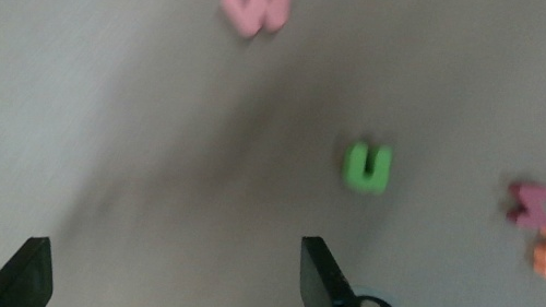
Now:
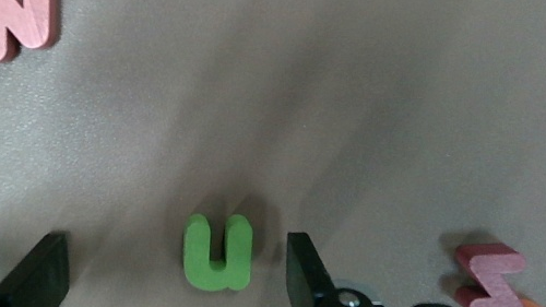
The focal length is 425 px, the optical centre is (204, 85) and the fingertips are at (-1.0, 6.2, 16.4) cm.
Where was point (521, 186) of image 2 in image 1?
out of view
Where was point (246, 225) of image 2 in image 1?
[388, 151]
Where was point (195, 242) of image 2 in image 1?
[356, 159]
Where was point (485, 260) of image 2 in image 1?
[528, 192]
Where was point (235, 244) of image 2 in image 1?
[380, 163]
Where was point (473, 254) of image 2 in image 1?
[521, 186]
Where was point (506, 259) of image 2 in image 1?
[542, 192]
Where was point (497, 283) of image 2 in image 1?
[536, 206]
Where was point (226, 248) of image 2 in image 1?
[375, 164]
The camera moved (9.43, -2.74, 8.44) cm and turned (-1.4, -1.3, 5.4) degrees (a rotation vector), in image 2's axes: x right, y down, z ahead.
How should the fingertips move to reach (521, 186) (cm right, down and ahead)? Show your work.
Match in image 1: out of view, so can't triangulate
Depth ≈ 16.1 cm
Right of the camera ≈ 12.2 cm
Down from the camera ≈ 3.9 cm
Offset = (right, down, depth) − fingertips = (12.2, 3.9, 16.1) − (-1.0, 6.2, 16.4) = (13.2, -2.3, -0.3) cm
Would closing now pinch that exact spot? no
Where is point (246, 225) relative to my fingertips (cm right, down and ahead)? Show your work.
Match in image 1: (388, 151)
Lens distortion: small
With the camera's turn undone = (388, 151) rotated by (1.4, 1.3, -5.4) degrees = (404, 123)
Shift in x = 404 − 246 = 158 px
Pixels from centre = 404 − 204 = 200 px
Depth = (focal length × move right − pixels from centre × move ahead) ÷ shift = (425 × 9.43 − 200 × 8.44) ÷ 158 = (4007.75 − 1688) ÷ 158 = 2319.75 ÷ 158 = 14.7 cm
Right of the camera = (x − centre x) × depth ÷ focal length = (246 − 204) × 14.7 ÷ 425 = 1.5 cm
Down from the camera = (y − centre y) × depth ÷ focal length = (225 − 85) × 14.7 ÷ 425 = 4.8 cm
Offset = (right, down, depth) − fingertips = (1.5, 4.8, 14.7) − (-1.0, 6.2, 16.4) = (2.5, -1.4, -1.7) cm
Would closing now pinch that exact spot? maybe
